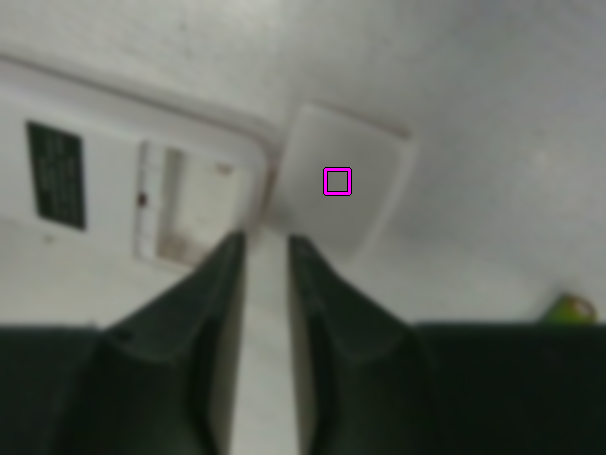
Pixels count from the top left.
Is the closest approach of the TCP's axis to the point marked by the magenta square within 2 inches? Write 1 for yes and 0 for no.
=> 1
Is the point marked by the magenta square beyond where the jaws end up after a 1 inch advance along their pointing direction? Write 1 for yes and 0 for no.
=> 0
